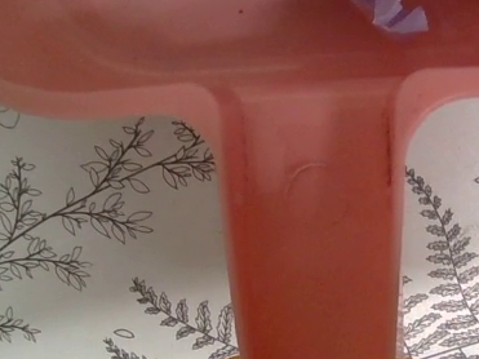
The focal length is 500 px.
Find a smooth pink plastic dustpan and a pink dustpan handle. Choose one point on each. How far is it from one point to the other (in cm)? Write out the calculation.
Smooth pink plastic dustpan: pixel (63, 1), depth ≈ 10.0 cm
Pink dustpan handle: pixel (310, 163), depth ≈ 6.6 cm
Offset across the image ≈ 6.1 cm
Depth offset = 10.0 - 6.6 = 3.4 cm
Distance = √(offset across the image² + depth offset²) = √(6.1² + 3.4²) = 7.0 cm
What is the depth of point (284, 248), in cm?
6.9
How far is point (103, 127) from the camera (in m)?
0.12
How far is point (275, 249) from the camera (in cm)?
6.9
